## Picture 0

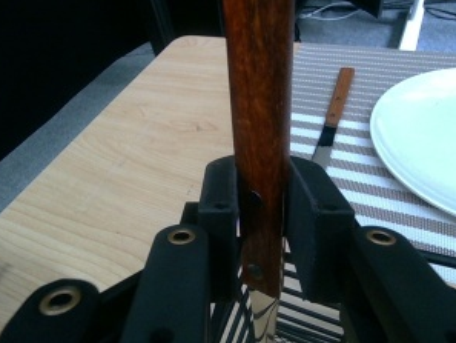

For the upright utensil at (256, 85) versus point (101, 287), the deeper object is point (101, 287).
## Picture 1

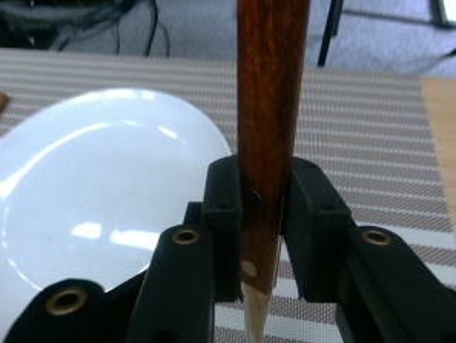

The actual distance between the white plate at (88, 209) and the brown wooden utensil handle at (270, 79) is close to 20.7 cm.
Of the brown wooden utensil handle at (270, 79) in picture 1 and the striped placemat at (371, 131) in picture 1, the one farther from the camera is the striped placemat.
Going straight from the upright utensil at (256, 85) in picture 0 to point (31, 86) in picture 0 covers 127.9 cm.
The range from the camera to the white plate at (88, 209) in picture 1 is 24.1 cm.
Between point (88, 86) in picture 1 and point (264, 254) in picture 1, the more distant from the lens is point (88, 86) in picture 1.
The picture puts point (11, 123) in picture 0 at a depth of 109.9 cm.
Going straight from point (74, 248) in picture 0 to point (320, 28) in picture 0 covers 173.5 cm.
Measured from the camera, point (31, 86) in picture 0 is 112.5 cm away.
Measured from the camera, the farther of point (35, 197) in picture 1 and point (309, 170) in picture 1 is point (35, 197) in picture 1.
